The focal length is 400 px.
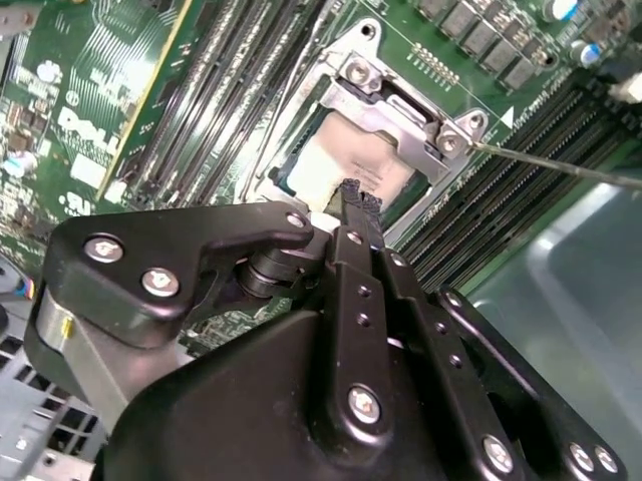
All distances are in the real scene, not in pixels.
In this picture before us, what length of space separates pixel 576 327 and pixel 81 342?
6.41 inches

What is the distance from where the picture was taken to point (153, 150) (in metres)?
0.166

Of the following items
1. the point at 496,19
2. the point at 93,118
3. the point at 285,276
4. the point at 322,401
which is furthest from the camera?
the point at 93,118

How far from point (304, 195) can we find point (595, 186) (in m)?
0.128

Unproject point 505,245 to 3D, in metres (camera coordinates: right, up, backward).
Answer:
(0.088, -0.003, -0.188)

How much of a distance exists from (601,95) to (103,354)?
0.570 ft

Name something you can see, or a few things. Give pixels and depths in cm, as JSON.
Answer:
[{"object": "motherboard", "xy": [59, 80], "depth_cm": 15.6}, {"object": "cpu cover", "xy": [397, 106], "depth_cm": 14.7}]

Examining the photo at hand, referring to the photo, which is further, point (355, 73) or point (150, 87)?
point (355, 73)

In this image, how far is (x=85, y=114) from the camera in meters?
0.163

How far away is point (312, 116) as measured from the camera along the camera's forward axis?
0.158 m

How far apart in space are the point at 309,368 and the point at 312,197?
0.349 ft

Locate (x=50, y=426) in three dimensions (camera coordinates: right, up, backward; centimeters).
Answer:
(-14.8, -10.4, -21.7)

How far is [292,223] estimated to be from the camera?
11.2cm

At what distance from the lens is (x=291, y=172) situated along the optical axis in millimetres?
167

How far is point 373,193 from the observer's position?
0.558ft

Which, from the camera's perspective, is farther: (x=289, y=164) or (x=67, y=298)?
(x=289, y=164)

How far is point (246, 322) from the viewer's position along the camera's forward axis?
21.9 cm

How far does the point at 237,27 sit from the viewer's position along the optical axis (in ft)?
0.468
